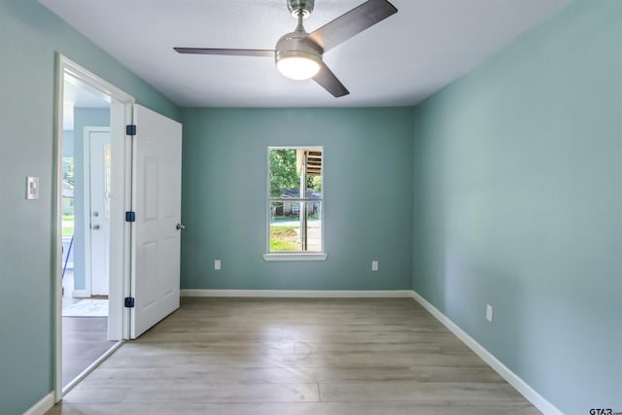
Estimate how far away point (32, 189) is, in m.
1.78
